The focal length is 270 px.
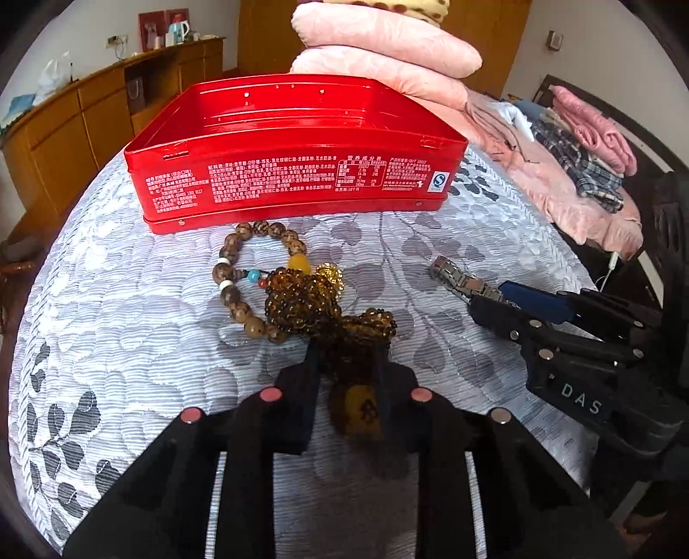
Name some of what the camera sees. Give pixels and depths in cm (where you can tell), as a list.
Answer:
- wooden bead bracelet (246, 274)
- bed (128, 301): 12.0 cm
- open red tin (296, 142): 13.5 cm
- amber bead tassel (319, 308): 12.0 cm

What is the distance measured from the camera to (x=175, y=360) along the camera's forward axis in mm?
108

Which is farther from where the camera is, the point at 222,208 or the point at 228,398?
the point at 222,208

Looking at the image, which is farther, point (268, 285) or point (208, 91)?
point (208, 91)

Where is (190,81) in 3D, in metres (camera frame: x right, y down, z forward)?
(-1.276, -1.644, 1.398)

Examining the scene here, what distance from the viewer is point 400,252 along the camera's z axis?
176 mm

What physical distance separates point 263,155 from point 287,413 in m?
0.133

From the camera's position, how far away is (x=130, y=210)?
164 millimetres

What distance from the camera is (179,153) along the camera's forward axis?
114 mm

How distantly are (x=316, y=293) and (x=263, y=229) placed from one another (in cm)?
6.8

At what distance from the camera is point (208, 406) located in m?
0.099

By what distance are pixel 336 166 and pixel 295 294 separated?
0.291 ft

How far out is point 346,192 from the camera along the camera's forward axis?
6.88 inches

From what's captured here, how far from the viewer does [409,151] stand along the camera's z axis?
15.8cm

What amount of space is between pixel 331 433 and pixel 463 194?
0.245m

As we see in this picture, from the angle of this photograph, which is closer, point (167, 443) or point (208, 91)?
point (167, 443)

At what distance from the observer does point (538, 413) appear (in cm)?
11.4

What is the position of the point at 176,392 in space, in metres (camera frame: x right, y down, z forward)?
(-0.080, 0.052, 0.099)
